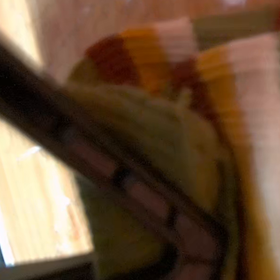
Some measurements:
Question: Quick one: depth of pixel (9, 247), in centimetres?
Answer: 18.6 centimetres, roughly.

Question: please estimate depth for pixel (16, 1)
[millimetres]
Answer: It's roughly 119 millimetres from the lens.

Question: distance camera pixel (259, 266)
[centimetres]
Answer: I'd say 7.4 centimetres.

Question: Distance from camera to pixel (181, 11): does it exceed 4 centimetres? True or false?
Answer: True

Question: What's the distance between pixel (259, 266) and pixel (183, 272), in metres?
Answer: About 0.020 metres, straight-line.

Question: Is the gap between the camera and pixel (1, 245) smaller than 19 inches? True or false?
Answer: True

